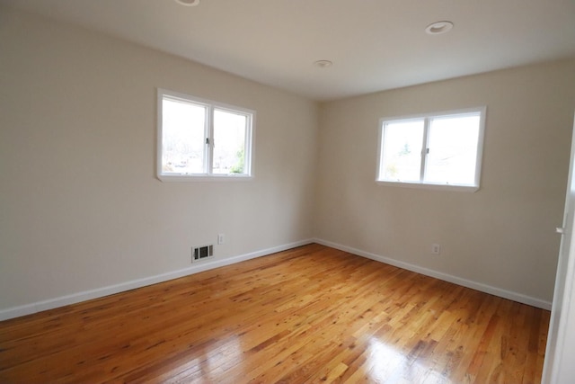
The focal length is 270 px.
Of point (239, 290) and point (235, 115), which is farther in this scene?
point (235, 115)

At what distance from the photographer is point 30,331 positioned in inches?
80.9

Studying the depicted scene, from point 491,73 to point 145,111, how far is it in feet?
12.5

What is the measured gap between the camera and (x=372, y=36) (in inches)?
90.9

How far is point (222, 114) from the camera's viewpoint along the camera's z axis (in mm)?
3455

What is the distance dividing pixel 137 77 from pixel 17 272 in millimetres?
2017

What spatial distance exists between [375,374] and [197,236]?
240cm

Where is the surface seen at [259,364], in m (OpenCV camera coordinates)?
(-0.19, 1.17, 1.80)

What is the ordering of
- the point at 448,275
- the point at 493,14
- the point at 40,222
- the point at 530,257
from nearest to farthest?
1. the point at 493,14
2. the point at 40,222
3. the point at 530,257
4. the point at 448,275

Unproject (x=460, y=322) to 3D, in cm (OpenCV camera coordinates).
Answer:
(158, 119, 244)

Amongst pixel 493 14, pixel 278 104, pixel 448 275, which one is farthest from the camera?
pixel 278 104

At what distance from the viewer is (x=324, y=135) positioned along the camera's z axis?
185 inches

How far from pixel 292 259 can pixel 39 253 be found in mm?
2827

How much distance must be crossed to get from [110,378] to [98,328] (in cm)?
65

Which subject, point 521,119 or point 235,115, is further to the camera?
point 235,115

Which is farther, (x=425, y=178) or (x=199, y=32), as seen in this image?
(x=425, y=178)

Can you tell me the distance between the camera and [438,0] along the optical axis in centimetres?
180

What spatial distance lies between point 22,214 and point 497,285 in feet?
15.5

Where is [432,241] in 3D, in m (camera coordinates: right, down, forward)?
(1.91, 0.65, 3.50)

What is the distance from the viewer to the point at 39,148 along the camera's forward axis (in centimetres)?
224

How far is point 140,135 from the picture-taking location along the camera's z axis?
109 inches

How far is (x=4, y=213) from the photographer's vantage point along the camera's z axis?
214 centimetres

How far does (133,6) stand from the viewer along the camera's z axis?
2.03 meters
